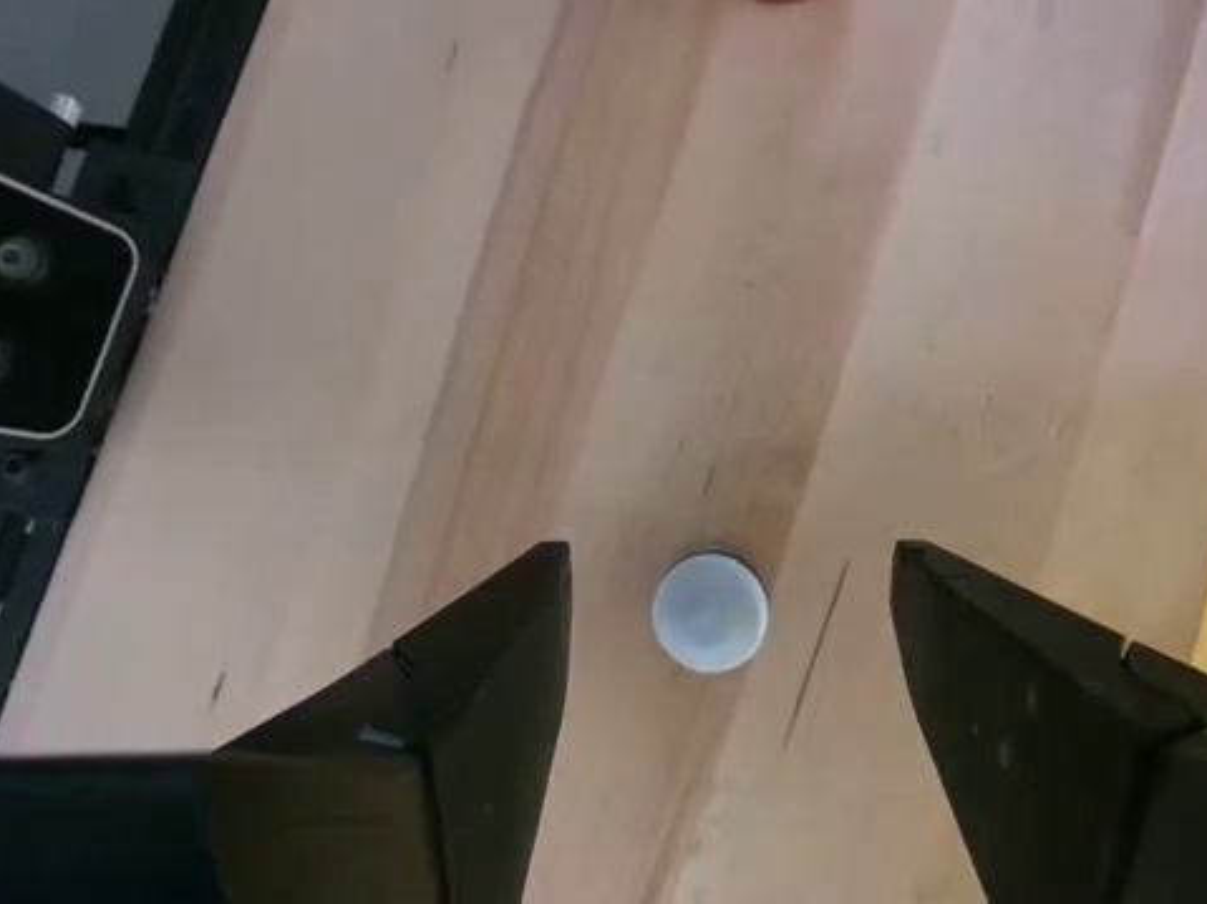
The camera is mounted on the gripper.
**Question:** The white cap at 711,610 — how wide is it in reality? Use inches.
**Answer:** 0.7 in

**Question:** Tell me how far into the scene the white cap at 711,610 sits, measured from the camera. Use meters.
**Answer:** 0.122 m

